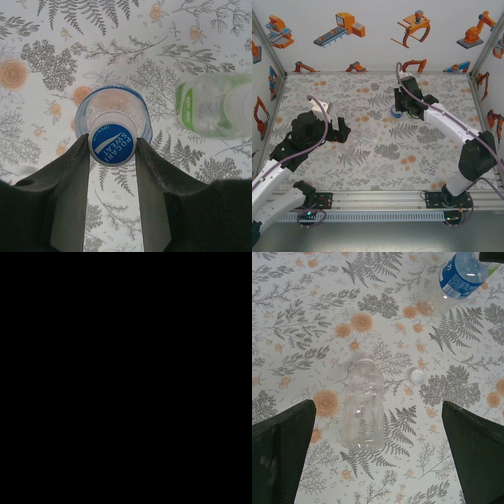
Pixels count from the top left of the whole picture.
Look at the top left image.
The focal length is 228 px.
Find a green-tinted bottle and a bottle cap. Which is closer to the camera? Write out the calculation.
Green-tinted bottle: pixel (207, 110), depth ≈ 18.2 cm
Bottle cap: pixel (112, 137), depth ≈ 13.3 cm
Comparison: 13.3 < 18.2
Closer to the camera: bottle cap
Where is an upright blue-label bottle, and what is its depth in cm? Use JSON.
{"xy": [85, 114], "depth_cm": 17.2}
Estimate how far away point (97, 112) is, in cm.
16.5
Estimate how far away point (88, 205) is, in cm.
31.5
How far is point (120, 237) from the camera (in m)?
0.314
